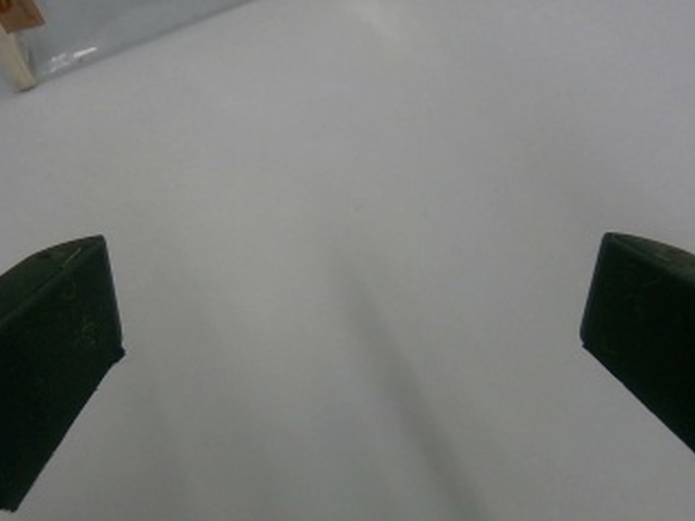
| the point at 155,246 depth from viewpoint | 8 inches |
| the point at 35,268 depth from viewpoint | 3 inches |
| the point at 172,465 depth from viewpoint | 7 inches |
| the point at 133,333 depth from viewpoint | 7 inches |
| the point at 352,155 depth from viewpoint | 9 inches |
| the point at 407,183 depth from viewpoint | 8 inches |
